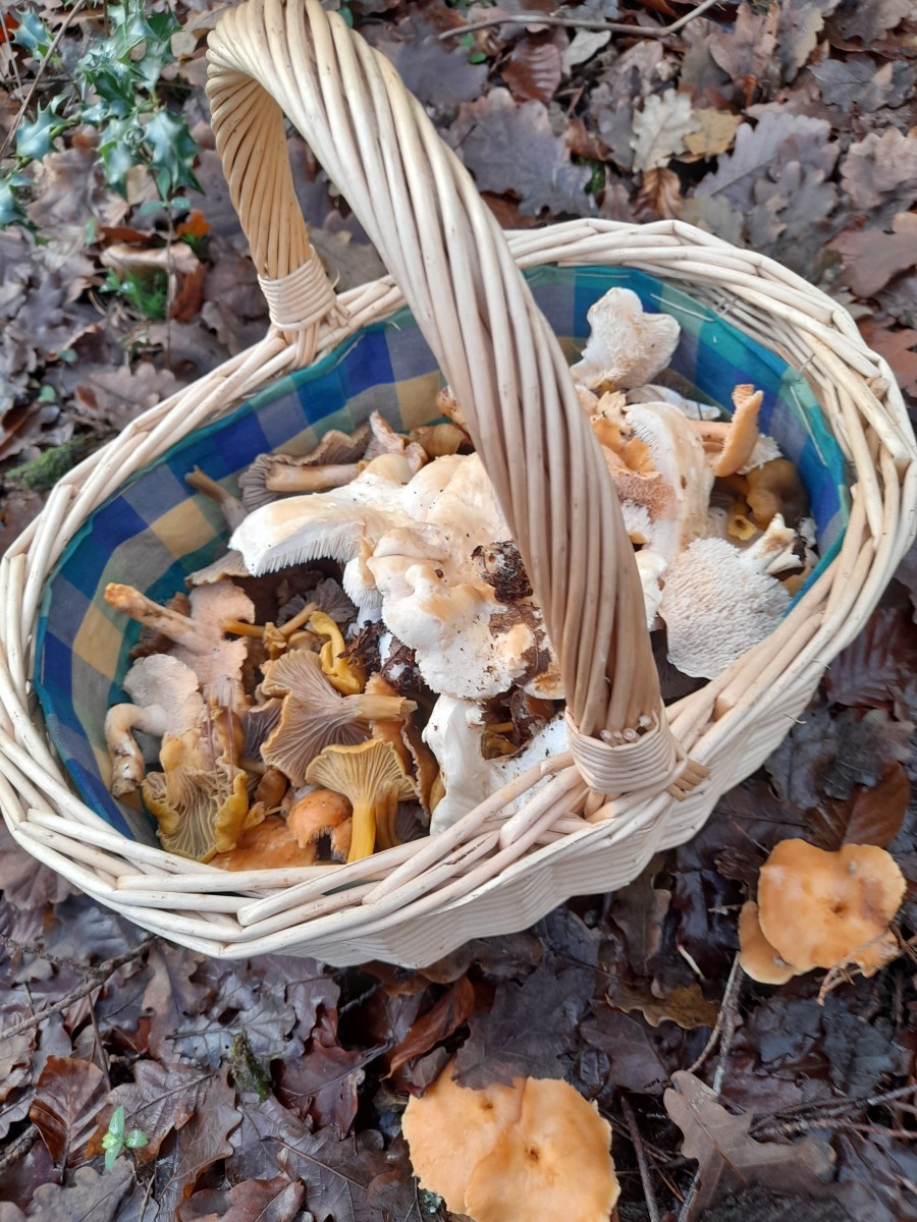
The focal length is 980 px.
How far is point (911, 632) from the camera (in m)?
0.498
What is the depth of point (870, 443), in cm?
45.0
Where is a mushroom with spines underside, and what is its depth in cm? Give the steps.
Pixel: (723, 599)
Edges: (671, 662), (785, 526)
Apparent size = √((785 − 671)² + (662 − 526)²) = 177 px
True size ≈ 7.9 cm
Depth = focal length × true size / apparent size = 980 × 7.9 / 177 = 43.7 cm
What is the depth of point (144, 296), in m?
0.713
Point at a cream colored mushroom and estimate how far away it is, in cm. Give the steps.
Pixel: (197, 631)
Edges: (112, 582), (243, 664)
Apparent size = √((243 − 112)² + (664 − 582)²) = 155 px
True size ≈ 8.1 cm
Depth = focal length × true size / apparent size = 980 × 8.1 / 155 = 51.2 cm
